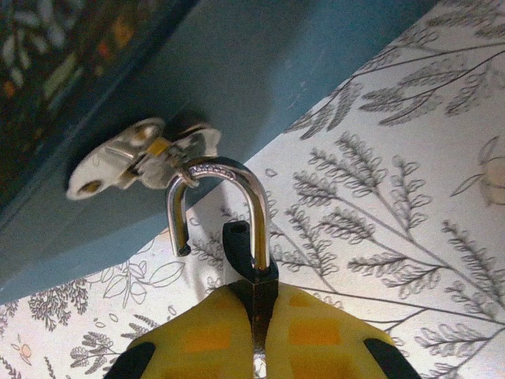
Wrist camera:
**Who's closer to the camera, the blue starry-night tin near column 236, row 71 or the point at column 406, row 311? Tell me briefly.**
Pretty sure it's the blue starry-night tin near column 236, row 71.

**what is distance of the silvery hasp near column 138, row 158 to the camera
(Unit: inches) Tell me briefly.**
2.5 inches, roughly.

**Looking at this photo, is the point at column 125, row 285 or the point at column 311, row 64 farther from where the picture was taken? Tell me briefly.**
I think the point at column 125, row 285.

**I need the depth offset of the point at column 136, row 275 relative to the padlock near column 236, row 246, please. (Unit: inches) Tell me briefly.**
1.8 inches behind.

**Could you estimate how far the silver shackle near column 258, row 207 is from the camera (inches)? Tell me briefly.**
Roughly 3.0 inches from the viewpoint.

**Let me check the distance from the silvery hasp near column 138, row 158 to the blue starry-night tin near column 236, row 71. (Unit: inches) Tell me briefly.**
roughly 1.1 inches

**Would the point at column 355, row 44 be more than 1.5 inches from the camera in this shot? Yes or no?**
yes

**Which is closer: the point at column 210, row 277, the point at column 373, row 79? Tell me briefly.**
Going with the point at column 373, row 79.

